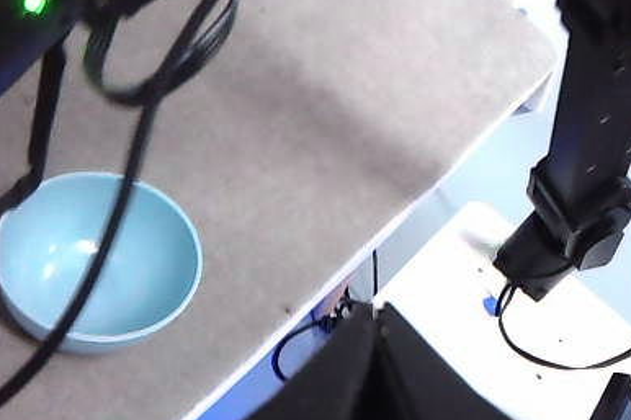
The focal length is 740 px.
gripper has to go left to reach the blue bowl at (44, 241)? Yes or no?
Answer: yes
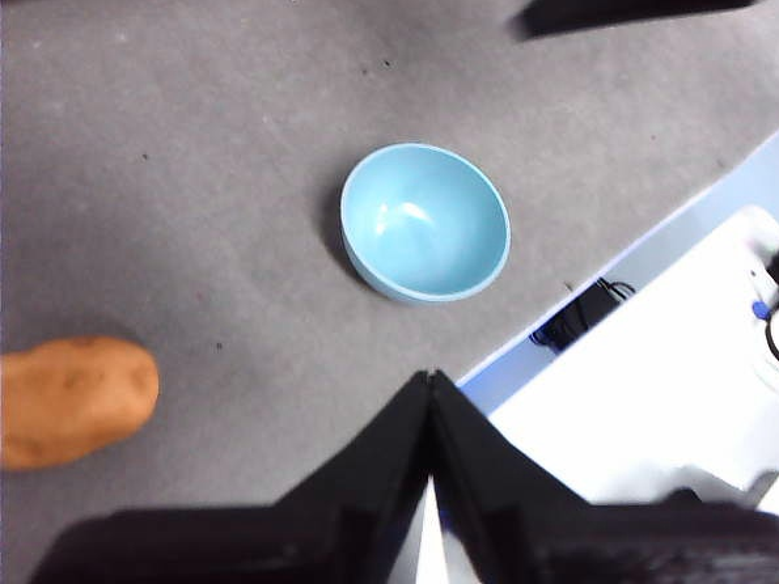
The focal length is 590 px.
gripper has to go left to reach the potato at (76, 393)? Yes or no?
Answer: yes
